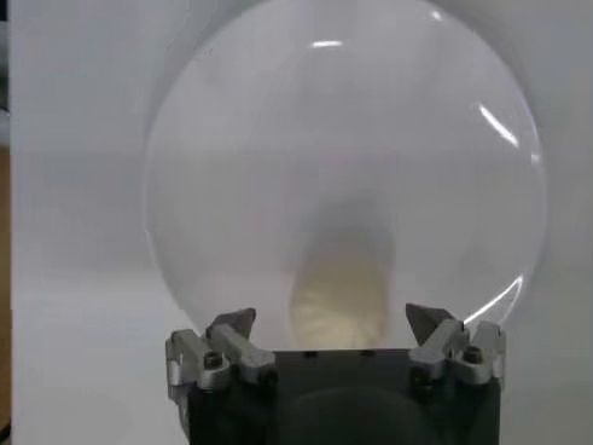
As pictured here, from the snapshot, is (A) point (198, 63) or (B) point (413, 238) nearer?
(A) point (198, 63)

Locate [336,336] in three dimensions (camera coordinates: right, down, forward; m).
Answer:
(0.034, 0.096, 0.330)

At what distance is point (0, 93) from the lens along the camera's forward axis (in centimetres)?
91.2

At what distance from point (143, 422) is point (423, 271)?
26.3 cm

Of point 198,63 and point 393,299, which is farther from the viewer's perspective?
point 393,299

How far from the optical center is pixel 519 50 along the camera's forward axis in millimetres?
336

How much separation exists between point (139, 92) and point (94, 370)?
0.225m

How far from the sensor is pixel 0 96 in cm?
91.1

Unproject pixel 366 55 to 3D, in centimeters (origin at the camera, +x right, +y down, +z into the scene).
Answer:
(5.7, -13.5, 31.9)

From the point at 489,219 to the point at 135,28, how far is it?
0.328 metres

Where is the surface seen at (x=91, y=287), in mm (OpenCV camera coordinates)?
(-163, 52, 325)

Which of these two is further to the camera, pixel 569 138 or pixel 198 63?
pixel 569 138

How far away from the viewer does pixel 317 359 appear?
16.3 cm

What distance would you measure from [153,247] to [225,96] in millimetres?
128

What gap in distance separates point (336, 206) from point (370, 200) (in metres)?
0.029

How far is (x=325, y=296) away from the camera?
0.330m

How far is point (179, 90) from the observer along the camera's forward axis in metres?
0.301

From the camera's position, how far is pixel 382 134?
0.329m

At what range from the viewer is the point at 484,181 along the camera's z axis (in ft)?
1.072

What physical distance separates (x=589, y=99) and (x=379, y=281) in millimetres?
250

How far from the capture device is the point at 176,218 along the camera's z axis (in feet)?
1.032
